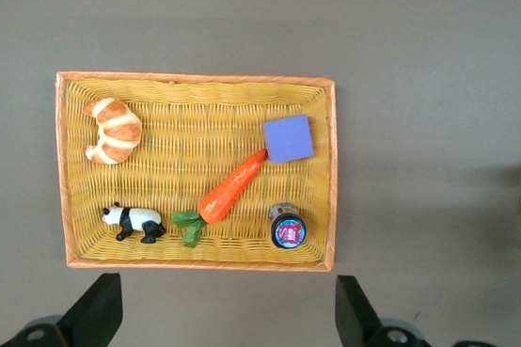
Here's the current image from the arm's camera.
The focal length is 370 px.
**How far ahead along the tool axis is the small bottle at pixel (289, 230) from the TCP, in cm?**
33.7

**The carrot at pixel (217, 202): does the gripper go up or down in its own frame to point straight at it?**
down

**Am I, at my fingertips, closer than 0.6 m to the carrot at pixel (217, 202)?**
yes

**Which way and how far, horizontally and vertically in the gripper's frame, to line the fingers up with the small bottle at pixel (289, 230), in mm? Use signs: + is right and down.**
(62, 67)

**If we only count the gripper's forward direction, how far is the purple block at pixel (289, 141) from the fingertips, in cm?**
36.1

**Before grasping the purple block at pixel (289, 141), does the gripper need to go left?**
no

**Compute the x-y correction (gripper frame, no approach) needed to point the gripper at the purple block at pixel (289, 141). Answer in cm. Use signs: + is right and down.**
(6.3, -5.6)

